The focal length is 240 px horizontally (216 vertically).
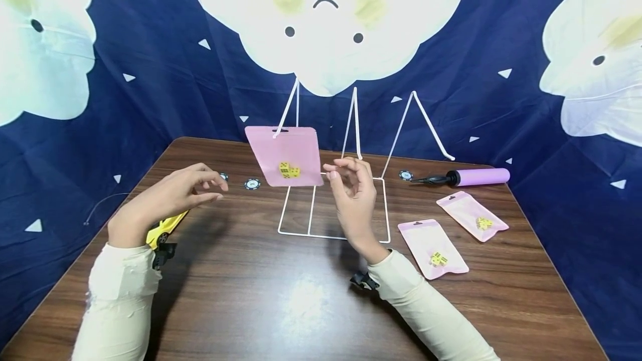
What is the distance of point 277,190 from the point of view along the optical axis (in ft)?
2.006

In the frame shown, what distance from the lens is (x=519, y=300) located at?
0.477m

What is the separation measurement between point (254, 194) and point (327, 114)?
0.979 ft

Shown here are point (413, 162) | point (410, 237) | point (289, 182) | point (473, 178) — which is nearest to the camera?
point (289, 182)

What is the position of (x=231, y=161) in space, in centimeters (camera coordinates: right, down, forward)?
(-27.4, -5.6, 66.2)

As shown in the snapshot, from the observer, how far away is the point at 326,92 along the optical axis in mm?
556

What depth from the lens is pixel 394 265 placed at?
34.7 cm

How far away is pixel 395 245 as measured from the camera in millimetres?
532

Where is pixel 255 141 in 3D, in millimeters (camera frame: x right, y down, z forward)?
(-111, -64, 354)

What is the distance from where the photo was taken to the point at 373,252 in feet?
1.170

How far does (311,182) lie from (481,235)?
1.443 ft

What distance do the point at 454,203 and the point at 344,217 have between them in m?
0.412

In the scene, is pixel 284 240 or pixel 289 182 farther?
pixel 284 240

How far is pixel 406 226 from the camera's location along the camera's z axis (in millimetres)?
571

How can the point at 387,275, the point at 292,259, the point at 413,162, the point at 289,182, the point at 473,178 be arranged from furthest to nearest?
1. the point at 413,162
2. the point at 473,178
3. the point at 292,259
4. the point at 289,182
5. the point at 387,275

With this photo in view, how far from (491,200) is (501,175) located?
8.5cm

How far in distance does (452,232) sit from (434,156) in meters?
0.271

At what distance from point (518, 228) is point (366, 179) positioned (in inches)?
19.76

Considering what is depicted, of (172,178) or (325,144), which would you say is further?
(325,144)

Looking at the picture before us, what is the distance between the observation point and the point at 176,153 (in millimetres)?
669

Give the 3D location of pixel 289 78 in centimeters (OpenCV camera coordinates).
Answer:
(-9.1, -25.6, 53.5)

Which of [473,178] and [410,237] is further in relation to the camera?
[473,178]

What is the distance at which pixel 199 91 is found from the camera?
23.68 inches
